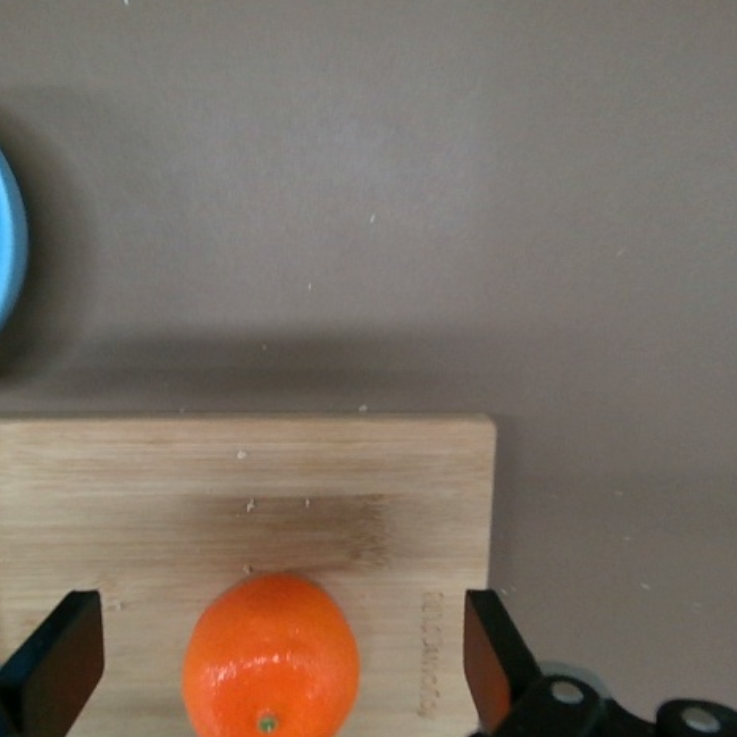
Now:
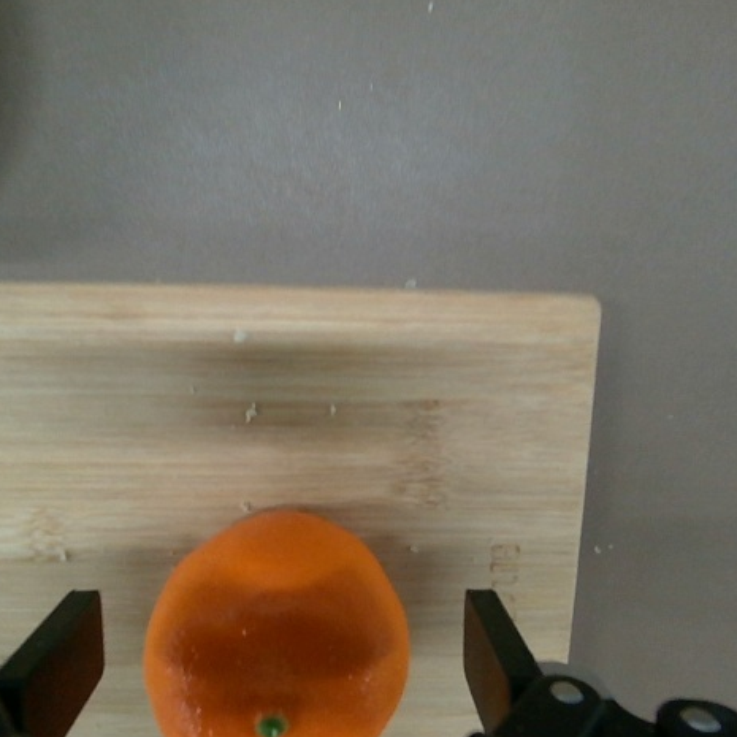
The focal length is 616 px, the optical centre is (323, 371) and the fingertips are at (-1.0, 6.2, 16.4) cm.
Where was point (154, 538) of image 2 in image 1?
[183, 592]
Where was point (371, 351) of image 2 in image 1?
[334, 462]
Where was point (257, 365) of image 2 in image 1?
[254, 473]
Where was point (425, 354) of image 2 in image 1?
[371, 463]
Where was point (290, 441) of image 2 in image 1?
[278, 524]
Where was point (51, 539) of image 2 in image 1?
[110, 595]
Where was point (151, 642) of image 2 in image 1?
[187, 667]
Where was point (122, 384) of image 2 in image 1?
[159, 487]
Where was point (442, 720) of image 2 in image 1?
[390, 716]
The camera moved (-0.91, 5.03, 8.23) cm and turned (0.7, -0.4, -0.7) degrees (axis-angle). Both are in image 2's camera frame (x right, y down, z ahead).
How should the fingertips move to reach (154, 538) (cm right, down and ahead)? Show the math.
Match in image 1: (183, 592)
Lens distortion: small
Corrected for the turn = (183, 592) rotated by (-0.7, 0.4, 0.7) degrees = (184, 598)
Parallax in y = 598 - 538 = 60 px
Pixels from centre = 598 - 371 = 227 px
Depth = (focal length * move down - pixels from centre * move ahead) / parallax = (616 * 5.03 - 227 * 8.23) / 60 = (3098.48 - 1868.21) / 60 = 1230.27 / 60 = 20.5 cm
Right of the camera = (x - centre x) * depth / focal length = (154 - 323) * 20.5 / 616 = -5.6 cm
Down from the camera = (y - centre y) * depth / focal length = (538 - 371) * 20.5 / 616 = 5.6 cm
From the fingertips = (right, down, depth) - fingertips = (-5.6, 5.6, 20.5) - (-1.0, 6.2, 16.4) = (-4.6, -0.6, 4.1) cm
If I closed now, would that point be between the fingertips? no
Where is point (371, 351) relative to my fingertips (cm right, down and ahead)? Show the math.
Match in image 1: (334, 462)
Lens distortion: small
Corrected for the turn = (334, 462) rotated by (-0.7, 0.4, 0.7) degrees = (337, 470)
Parallax in y = 470 - 351 = 119 px
Pixels from centre = 470 - 371 = 99 px
Depth = (focal length * move down - pixels from centre * move ahead) / parallax = (616 * 5.03 - 99 * 8.23) / 119 = (3098.48 - 814.77) / 119 = 2283.71 / 119 = 19.2 cm
Right of the camera = (x - centre x) * depth / focal length = (371 - 323) * 19.2 / 616 = 1.5 cm
Down from the camera = (y - centre y) * depth / focal length = (351 - 371) * 19.2 / 616 = -0.6 cm
From the fingertips = (right, down, depth) - fingertips = (1.5, -0.6, 19.2) - (-1.0, 6.2, 16.4) = (2.5, -6.8, 2.8) cm
If I closed now, would that point be between the fingertips? no
